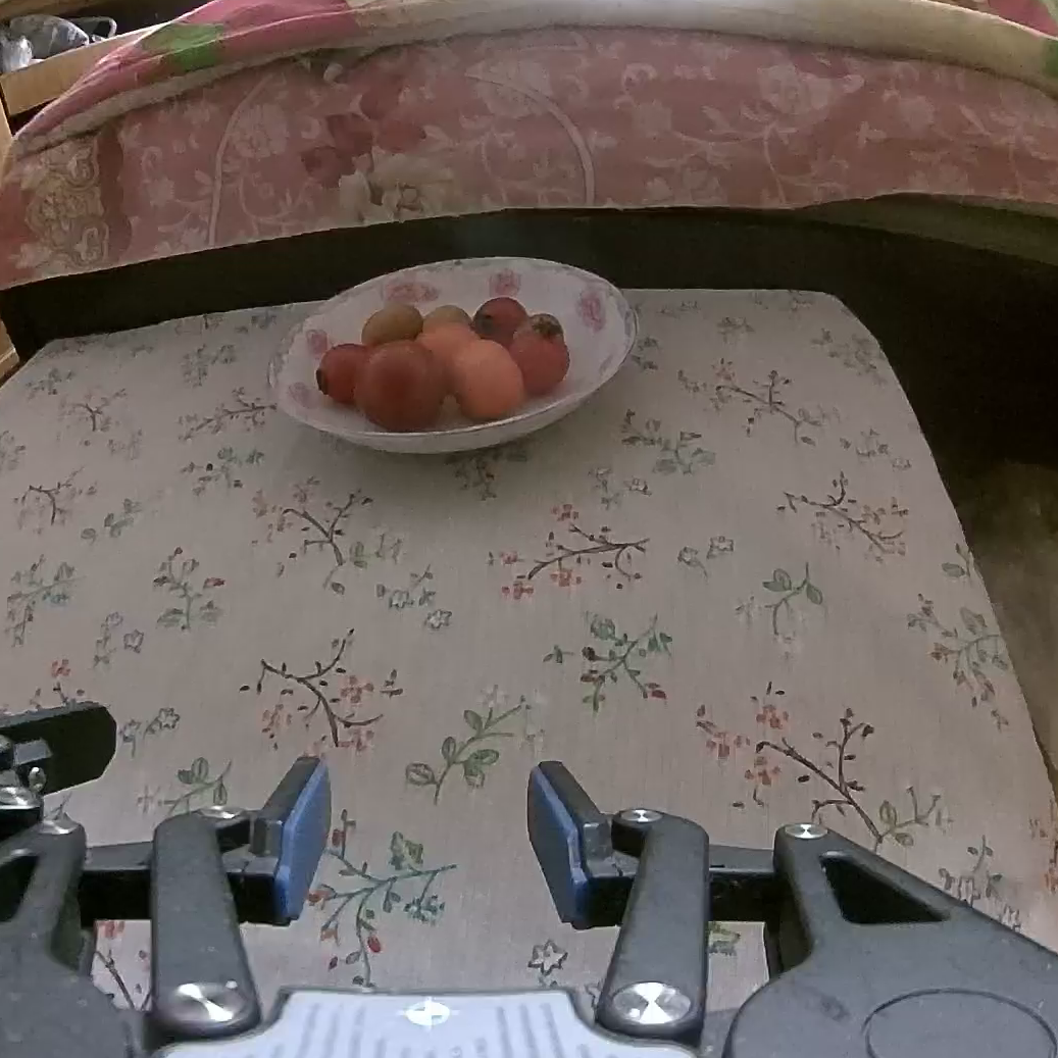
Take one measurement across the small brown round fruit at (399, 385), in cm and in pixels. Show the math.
Real size ≈ 3.9 cm
Edges: (362, 368), (441, 405)
Apparent size = √((441 - 362)² + (405 - 368)²) = 87 px
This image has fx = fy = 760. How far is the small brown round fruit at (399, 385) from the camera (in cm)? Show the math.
Depth = focal length × real size / apparent size = 760 × 3.9 / 87 = 34.1 cm
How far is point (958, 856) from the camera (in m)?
0.17
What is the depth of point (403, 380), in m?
0.33
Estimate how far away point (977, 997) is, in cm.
4.8
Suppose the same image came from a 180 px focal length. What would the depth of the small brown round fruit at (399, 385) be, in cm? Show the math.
Depth = focal length × real size / apparent size = 180 × 3.9 / 87 = 8.1 cm
